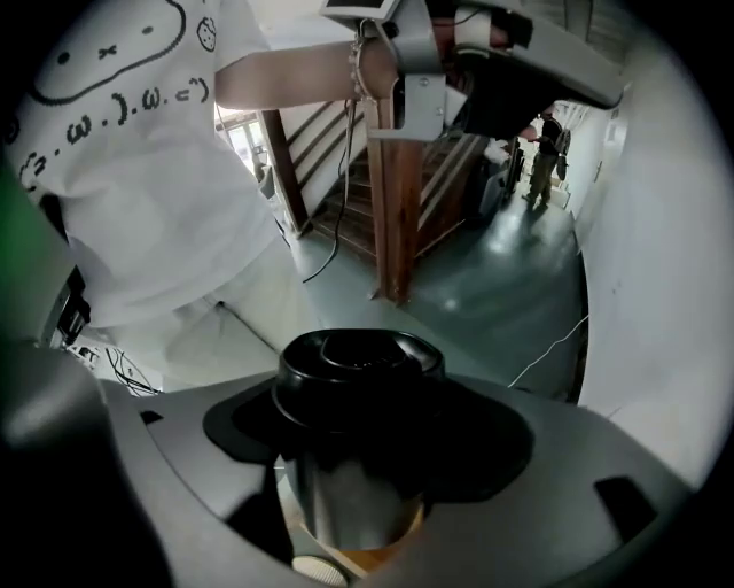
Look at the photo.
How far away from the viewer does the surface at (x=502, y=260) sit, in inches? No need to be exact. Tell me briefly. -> From the lens, the surface at (x=502, y=260) is about 50in away.
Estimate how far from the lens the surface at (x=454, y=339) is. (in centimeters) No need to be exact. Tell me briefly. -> The distance between the lens and the surface at (x=454, y=339) is 92cm.
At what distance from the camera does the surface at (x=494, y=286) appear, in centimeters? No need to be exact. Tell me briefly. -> The camera sees the surface at (x=494, y=286) at a depth of 110cm.
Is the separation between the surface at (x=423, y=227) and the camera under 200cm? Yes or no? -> yes
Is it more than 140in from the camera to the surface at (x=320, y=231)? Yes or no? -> no
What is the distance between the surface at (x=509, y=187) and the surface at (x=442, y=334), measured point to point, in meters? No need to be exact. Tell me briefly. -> As the crow flies, the surface at (x=509, y=187) to the surface at (x=442, y=334) is 2.90m.
